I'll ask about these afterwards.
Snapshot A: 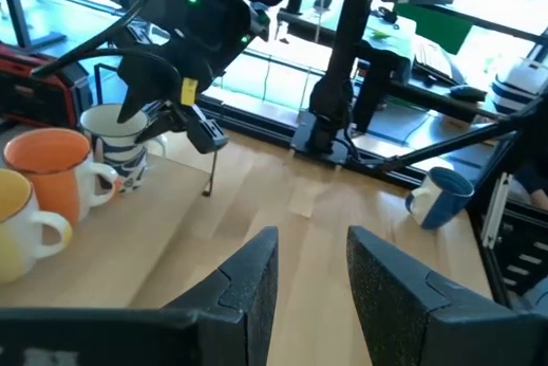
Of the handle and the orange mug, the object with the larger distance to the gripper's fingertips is the orange mug.
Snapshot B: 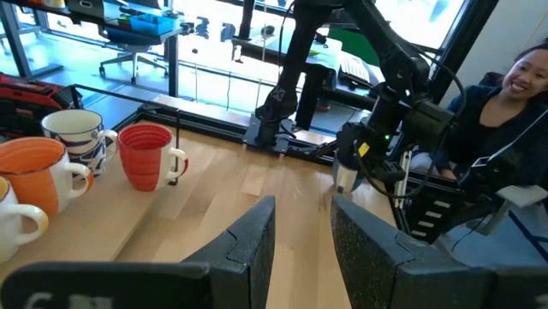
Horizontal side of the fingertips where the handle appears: left
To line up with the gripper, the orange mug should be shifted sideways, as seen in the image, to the right.
